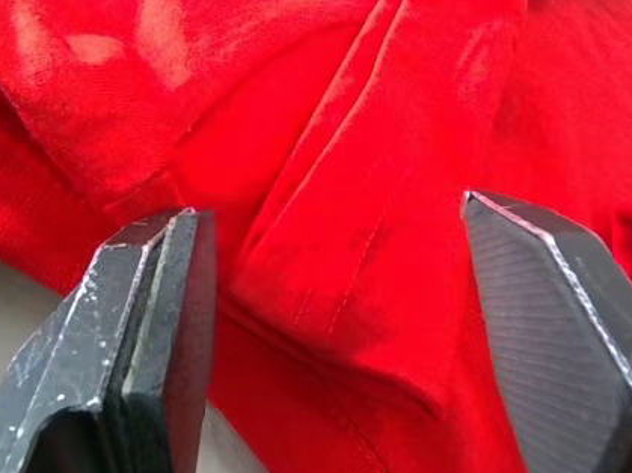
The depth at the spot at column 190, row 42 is 113 millimetres.
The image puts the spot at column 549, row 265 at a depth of 75 millimetres.
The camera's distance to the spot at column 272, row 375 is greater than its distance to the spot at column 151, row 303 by 43 millimetres.
